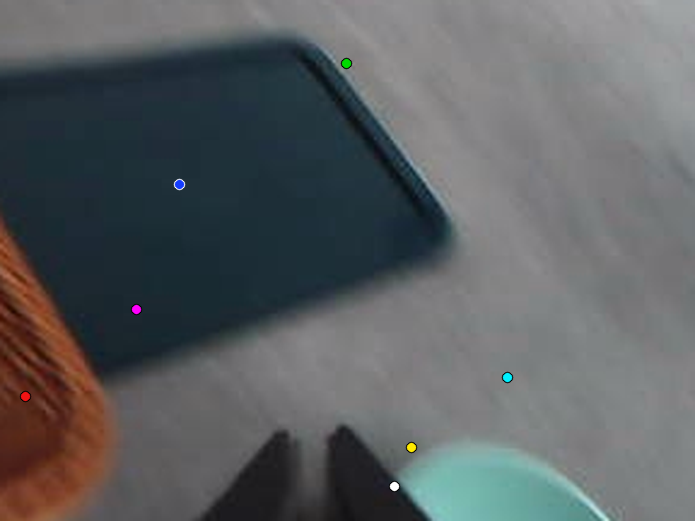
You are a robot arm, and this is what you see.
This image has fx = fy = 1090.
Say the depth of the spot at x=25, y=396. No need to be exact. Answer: 35 centimeters
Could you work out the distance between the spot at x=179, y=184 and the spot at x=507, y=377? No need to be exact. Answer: 18 centimeters
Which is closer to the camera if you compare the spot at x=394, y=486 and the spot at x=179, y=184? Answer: the spot at x=394, y=486
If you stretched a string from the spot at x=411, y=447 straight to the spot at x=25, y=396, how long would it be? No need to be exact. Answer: 19 centimeters
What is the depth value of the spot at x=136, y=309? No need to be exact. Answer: 45 centimeters
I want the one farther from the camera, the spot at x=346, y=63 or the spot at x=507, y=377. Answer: the spot at x=346, y=63
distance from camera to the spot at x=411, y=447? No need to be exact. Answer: 48 centimeters
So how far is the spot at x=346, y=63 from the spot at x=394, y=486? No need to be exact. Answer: 54 centimeters
